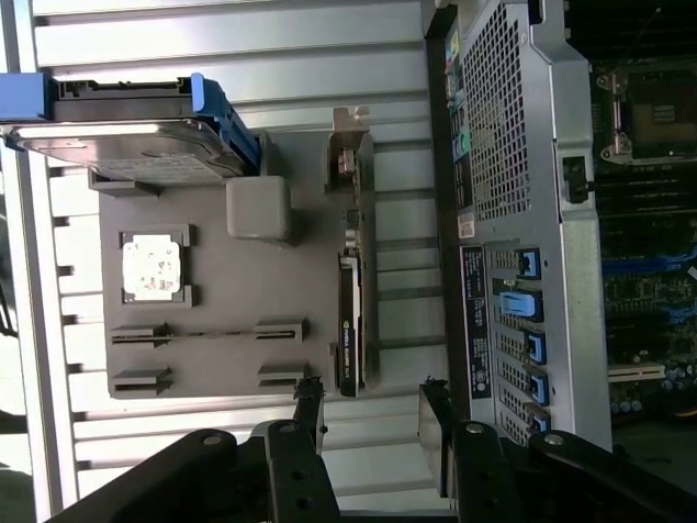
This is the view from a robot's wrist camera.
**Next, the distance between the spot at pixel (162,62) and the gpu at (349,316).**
0.257 m

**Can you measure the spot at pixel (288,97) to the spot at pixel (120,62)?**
0.138 m

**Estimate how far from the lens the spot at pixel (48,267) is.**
0.346 m

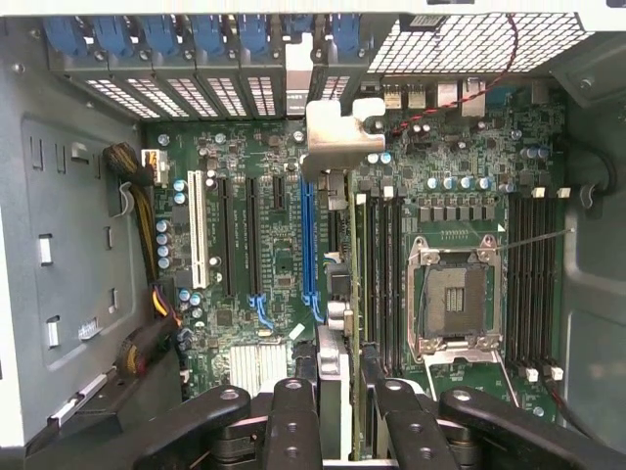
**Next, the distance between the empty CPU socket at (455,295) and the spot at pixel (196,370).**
0.213 m

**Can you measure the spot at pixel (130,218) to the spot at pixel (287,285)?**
0.122 m

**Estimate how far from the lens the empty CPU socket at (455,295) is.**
0.306 m

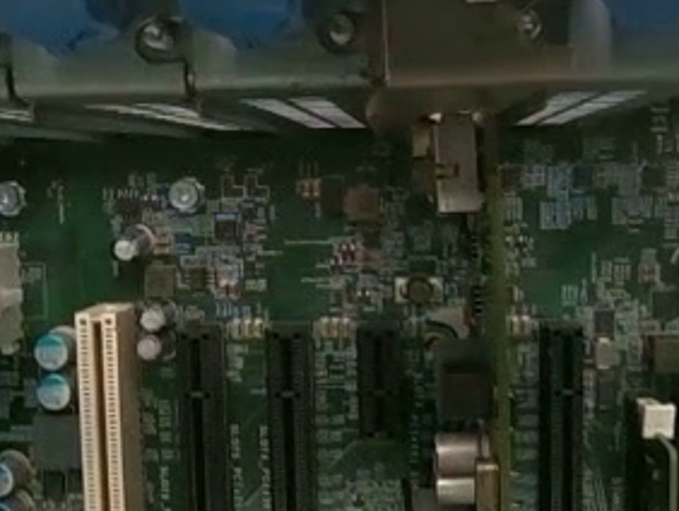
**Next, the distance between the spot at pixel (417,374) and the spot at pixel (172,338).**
0.056 m

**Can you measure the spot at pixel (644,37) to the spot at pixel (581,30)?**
0.007 m

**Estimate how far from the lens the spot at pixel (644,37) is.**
0.101 m

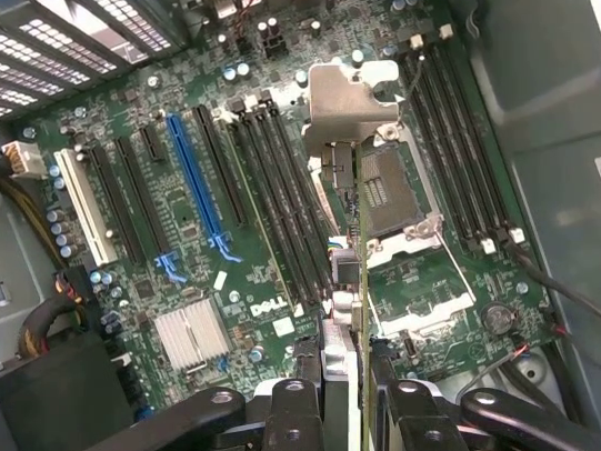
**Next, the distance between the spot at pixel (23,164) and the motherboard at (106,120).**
0.062 m

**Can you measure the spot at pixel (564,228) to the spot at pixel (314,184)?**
0.160 m

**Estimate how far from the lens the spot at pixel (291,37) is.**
0.305 m

